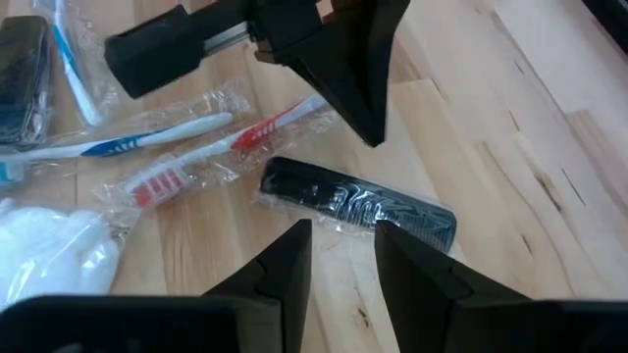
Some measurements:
the wrapped comb left/right of gripper - right
the wrapped comb distance along gripper axis - 9 centimeters
